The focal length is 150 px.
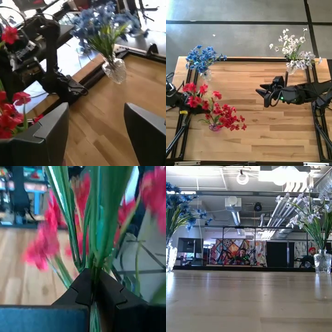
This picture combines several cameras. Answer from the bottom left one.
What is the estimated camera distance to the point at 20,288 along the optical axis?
17.19 inches

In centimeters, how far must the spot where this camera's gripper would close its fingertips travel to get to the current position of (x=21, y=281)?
41.4

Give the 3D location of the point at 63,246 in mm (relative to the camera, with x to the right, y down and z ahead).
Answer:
(-87, -13, 672)

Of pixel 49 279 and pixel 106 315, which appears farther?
pixel 49 279

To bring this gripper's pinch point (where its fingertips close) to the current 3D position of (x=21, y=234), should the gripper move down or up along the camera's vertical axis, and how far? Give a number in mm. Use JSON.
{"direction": "up", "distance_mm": 86}

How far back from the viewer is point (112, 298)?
2.53 inches

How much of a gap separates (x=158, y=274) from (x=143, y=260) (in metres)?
0.32

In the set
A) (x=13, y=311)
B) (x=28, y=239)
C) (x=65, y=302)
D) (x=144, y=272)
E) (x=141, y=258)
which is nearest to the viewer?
(x=13, y=311)

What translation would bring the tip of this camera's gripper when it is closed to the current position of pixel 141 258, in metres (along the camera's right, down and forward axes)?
(0.930, 0.140, 2.313)

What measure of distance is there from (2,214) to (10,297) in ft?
1.90

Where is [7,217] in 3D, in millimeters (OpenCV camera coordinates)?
(-391, -160, 757)

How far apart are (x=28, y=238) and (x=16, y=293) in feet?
1.05

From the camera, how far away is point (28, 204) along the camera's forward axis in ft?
2.30

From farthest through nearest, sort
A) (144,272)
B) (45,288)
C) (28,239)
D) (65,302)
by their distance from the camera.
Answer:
1. (144,272)
2. (28,239)
3. (45,288)
4. (65,302)

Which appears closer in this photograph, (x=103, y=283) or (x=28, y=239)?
(x=103, y=283)

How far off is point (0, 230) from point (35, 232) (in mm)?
159

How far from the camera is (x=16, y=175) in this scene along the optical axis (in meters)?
0.62

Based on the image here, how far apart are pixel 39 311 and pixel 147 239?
3406mm

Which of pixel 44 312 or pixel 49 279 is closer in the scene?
pixel 44 312

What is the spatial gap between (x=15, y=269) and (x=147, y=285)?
1.78 m

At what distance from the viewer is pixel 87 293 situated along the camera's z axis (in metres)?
0.07

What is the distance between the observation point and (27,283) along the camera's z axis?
460 mm

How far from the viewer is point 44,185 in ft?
5.40

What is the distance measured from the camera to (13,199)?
25.79 inches

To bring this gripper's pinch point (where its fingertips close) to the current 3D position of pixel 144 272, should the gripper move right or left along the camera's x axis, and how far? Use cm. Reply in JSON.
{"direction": "right", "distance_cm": 85.7}

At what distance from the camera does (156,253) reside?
2673 mm

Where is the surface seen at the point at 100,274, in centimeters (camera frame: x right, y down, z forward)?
(1.1, 1.5, 9.2)
